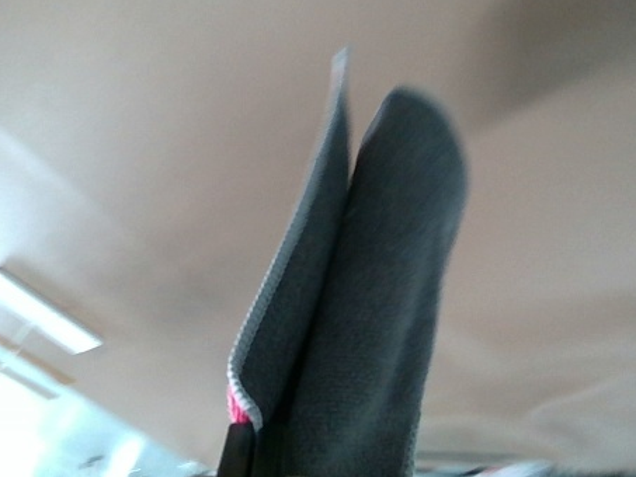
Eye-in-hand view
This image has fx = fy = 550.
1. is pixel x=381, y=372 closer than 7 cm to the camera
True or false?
false
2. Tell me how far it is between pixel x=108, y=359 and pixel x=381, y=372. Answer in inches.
Roughly 42.2 in.
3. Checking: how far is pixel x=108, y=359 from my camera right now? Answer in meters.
About 1.114 m from the camera.
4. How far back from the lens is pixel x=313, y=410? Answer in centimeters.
It's 15.9 cm away.
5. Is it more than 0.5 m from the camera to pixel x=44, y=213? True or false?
true
